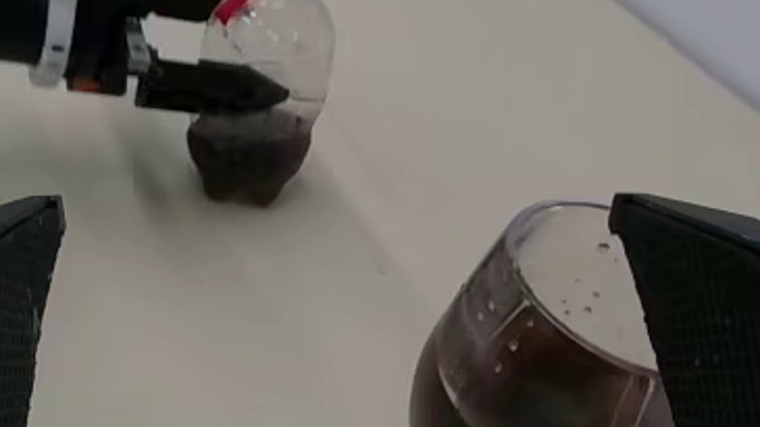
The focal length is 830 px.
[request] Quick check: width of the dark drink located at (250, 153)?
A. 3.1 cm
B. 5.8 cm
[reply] B. 5.8 cm
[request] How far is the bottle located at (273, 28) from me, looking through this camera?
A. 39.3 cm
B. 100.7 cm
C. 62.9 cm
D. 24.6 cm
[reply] A. 39.3 cm
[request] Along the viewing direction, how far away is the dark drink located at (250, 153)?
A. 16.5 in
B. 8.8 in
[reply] A. 16.5 in
